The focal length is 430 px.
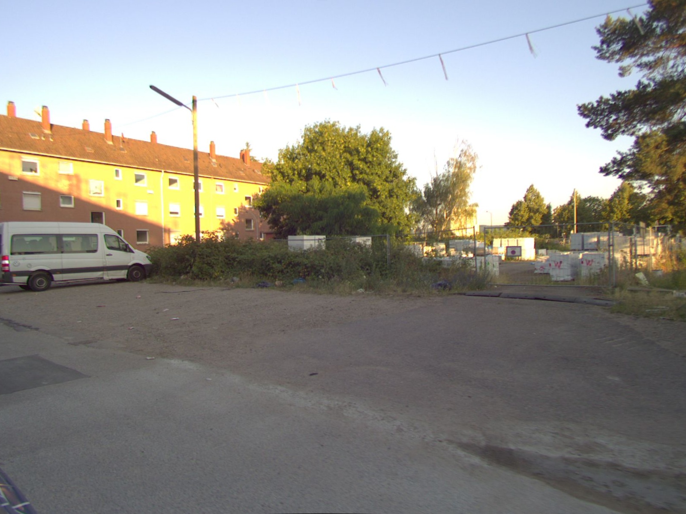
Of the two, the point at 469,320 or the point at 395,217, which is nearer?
the point at 469,320

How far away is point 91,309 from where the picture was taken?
34.9ft

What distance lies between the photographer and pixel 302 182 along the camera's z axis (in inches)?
1151

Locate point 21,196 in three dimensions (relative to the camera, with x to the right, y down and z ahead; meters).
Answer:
(-26.05, -4.74, 33.57)

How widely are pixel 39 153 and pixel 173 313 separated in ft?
110

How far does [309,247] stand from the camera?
17582 millimetres

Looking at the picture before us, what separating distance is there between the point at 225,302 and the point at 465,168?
42.2 m

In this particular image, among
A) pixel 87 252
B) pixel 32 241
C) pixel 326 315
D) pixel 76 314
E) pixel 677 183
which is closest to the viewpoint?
pixel 326 315

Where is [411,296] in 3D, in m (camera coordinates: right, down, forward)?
(1.77, 1.00, 11.24)

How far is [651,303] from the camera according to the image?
912 cm

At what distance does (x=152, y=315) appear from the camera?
30.8 feet

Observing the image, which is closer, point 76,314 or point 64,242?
point 76,314

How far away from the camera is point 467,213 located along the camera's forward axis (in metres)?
51.1

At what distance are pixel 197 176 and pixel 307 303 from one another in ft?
132

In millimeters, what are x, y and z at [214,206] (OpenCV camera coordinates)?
(-14755, -5583, 48349)

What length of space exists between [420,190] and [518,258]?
12877mm

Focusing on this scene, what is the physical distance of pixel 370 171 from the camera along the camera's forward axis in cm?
3066

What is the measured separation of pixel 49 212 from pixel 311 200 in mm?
25467

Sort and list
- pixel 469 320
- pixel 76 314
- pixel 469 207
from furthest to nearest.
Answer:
pixel 469 207 > pixel 76 314 > pixel 469 320

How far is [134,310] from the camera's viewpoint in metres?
10.3

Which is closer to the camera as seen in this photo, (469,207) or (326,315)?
(326,315)

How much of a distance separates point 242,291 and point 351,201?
36.9 feet

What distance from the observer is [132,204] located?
40795 mm
